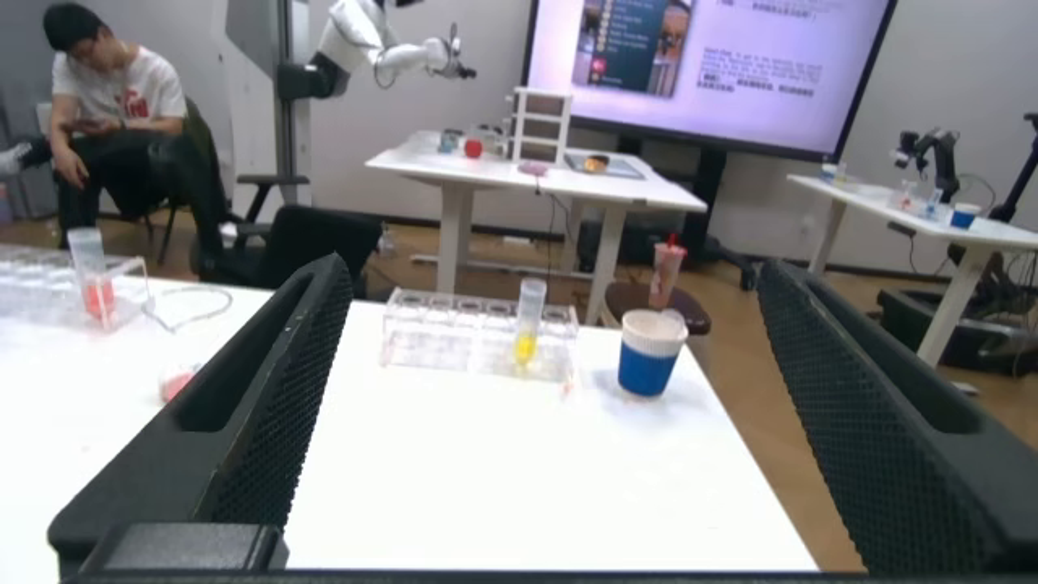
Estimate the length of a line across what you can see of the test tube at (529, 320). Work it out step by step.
True size ≈ 10.8 cm
Endpoints: (523, 364), (535, 279)
Size in the image = √((535 − 523)² + (364 − 279)²) = 86 px
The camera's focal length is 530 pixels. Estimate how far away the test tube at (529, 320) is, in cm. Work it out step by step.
Depth = focal length × true size ÷ size in the image = 530 × 10.8 ÷ 86 = 66.6 cm
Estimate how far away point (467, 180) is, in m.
1.777
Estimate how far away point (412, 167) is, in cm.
181.3
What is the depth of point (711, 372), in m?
2.198
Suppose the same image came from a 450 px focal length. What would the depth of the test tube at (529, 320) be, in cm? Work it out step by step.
Depth = focal length × true size ÷ size in the image = 450 × 10.8 ÷ 86 = 56.5 cm
